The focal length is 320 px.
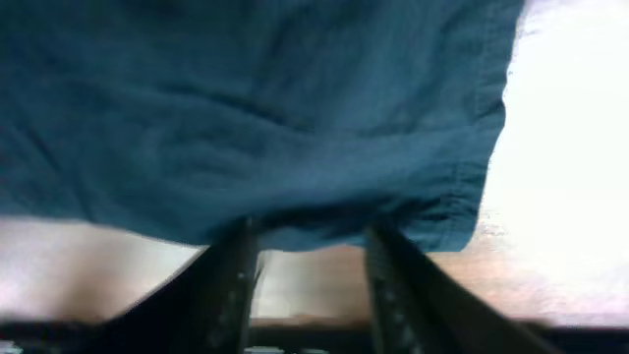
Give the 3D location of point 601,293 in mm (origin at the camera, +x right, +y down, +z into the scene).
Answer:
(201, 82, 219)

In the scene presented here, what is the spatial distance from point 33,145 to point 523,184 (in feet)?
1.000

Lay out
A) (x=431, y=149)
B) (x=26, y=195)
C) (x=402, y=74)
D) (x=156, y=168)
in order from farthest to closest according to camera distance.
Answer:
(x=26, y=195) → (x=156, y=168) → (x=431, y=149) → (x=402, y=74)

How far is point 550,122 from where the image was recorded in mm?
150

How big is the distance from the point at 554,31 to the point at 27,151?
1.007 ft

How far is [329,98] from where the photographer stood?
0.156m

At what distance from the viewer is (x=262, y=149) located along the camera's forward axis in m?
0.182

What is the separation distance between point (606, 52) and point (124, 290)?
41.4 centimetres

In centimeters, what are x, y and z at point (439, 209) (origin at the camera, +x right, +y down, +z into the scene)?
(7.7, 2.0, 19.0)

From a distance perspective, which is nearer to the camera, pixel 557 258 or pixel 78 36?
pixel 78 36

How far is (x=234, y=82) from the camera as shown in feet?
0.533

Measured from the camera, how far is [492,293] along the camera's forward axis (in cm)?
23.8

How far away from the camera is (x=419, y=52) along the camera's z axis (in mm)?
139

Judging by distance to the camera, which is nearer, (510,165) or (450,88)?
(450,88)

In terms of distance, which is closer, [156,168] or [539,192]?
[539,192]

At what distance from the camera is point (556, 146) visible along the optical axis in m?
0.157

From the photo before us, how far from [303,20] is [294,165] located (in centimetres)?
7.7

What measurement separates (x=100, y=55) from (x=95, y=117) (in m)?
0.043

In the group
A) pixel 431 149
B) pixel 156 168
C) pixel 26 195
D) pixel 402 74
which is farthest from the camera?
pixel 26 195

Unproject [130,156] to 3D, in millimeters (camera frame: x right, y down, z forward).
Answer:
(-116, -12, 203)

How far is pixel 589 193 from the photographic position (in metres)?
0.171

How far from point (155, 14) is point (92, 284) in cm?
31.3

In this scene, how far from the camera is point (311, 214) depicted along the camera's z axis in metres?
0.214
